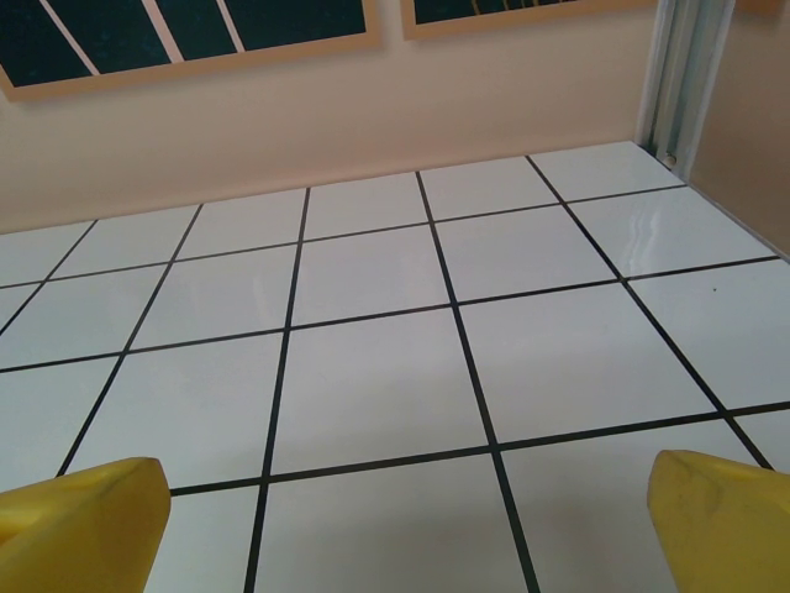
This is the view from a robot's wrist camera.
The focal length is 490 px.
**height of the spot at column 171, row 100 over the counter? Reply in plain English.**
It's 8.3 centimetres up.

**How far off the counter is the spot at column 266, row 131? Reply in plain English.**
Its height is 4.4 centimetres.

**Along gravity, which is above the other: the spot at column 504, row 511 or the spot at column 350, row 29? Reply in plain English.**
The spot at column 350, row 29 is higher.

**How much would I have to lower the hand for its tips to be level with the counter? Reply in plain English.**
The drop is 9.8 centimetres.

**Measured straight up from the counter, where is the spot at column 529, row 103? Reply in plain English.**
Its height is 3.3 centimetres.

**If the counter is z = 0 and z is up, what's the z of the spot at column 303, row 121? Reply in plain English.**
Its height is 4.7 centimetres.

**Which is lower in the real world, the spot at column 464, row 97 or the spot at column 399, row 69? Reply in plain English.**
It's the spot at column 464, row 97.

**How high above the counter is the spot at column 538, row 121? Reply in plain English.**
Its height is 1.6 centimetres.

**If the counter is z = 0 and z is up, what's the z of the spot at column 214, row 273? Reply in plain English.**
It's 0.0 centimetres up.

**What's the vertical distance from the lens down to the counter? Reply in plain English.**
The camera is at 18.2 centimetres.

